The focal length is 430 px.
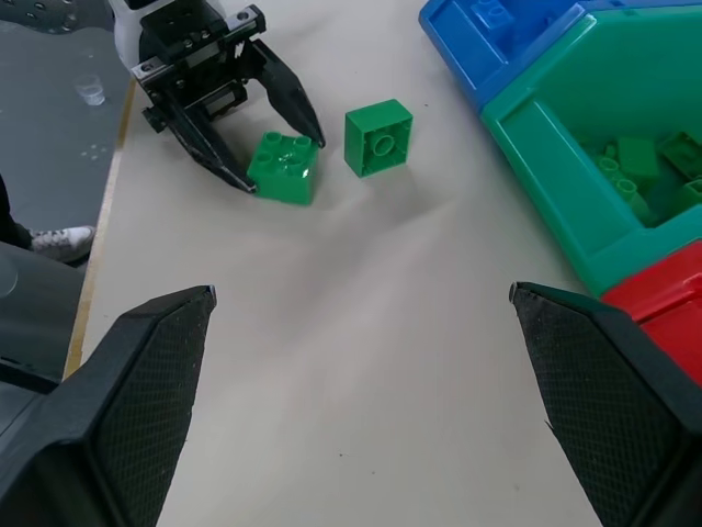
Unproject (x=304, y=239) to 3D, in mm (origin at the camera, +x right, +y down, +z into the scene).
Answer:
(-21, -13, 231)

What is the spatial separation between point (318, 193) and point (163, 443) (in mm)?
192

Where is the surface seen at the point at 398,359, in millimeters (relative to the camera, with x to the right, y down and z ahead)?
(24, 42, 190)

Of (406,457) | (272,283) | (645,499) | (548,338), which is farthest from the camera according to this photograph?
(272,283)

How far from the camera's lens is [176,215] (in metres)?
0.239

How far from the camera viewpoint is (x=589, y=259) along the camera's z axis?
190 mm

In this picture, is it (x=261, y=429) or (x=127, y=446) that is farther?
(x=261, y=429)

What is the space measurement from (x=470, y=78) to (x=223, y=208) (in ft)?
0.553

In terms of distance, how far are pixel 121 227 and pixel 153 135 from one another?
7.3 cm

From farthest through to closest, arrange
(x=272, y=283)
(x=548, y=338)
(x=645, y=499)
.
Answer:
(x=272, y=283), (x=548, y=338), (x=645, y=499)

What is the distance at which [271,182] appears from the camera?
0.760 feet

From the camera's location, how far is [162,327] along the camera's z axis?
74 millimetres

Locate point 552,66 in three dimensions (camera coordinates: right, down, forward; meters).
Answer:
(0.106, -0.101, 0.220)

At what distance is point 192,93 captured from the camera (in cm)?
25.1

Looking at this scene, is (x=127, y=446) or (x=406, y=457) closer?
(x=127, y=446)

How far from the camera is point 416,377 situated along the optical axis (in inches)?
7.28

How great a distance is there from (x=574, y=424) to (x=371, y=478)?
10.3 centimetres

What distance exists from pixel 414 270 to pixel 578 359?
14.2 centimetres

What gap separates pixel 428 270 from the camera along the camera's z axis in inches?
8.61

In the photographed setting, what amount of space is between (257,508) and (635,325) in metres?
0.139

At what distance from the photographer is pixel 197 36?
0.226 m

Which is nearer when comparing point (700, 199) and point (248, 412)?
point (248, 412)

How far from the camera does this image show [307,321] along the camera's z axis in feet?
0.660
